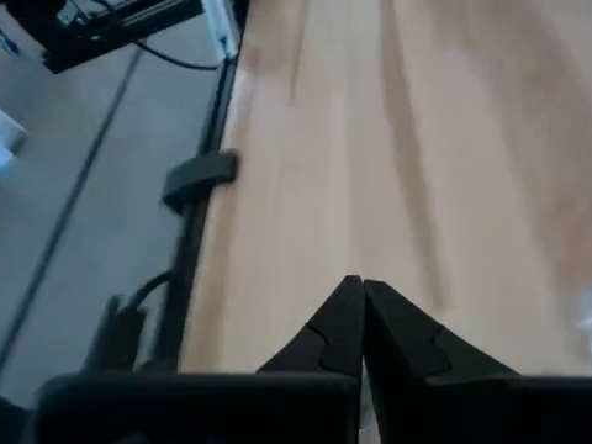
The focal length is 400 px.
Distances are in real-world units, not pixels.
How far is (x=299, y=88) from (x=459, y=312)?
0.208 m

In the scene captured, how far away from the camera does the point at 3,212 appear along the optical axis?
2.156 metres

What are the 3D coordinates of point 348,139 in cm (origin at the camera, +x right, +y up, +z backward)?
(3.4, 5.2, -25.4)

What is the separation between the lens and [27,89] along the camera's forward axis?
2.965 meters

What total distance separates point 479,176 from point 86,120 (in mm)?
2582

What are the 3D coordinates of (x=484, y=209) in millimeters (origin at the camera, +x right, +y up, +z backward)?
(93, 6, -191)

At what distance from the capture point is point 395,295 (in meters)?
0.090

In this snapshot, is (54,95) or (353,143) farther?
(54,95)

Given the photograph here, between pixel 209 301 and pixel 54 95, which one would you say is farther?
pixel 54 95

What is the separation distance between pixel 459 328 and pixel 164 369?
15.2cm

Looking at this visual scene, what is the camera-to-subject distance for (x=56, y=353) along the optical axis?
1.465 metres

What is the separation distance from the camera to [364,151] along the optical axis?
0.244 metres

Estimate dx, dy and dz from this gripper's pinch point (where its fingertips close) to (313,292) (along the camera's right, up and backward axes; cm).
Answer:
(-0.9, -1.8, -9.7)

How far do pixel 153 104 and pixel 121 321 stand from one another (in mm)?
2177

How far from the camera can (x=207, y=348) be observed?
214 mm

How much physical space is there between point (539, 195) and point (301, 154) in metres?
0.142

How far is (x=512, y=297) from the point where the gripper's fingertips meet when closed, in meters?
0.094

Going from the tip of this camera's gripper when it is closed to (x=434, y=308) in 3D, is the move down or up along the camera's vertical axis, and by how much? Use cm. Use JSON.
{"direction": "down", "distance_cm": 2.0}

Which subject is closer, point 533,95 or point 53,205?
point 533,95

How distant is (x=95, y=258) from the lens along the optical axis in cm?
166.0

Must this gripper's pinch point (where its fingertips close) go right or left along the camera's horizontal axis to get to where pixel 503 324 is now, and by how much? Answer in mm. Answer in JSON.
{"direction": "right", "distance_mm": 68}

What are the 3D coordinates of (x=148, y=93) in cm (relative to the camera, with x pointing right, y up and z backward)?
(-80.9, 71.2, -227.0)

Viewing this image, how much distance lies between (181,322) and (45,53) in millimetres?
443

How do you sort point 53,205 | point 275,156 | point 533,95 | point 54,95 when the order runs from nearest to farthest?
point 533,95 < point 275,156 < point 53,205 < point 54,95

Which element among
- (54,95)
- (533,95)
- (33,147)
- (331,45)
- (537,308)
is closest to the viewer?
(537,308)

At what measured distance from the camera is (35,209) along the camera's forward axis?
2056 millimetres

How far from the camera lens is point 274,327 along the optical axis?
20.4 centimetres
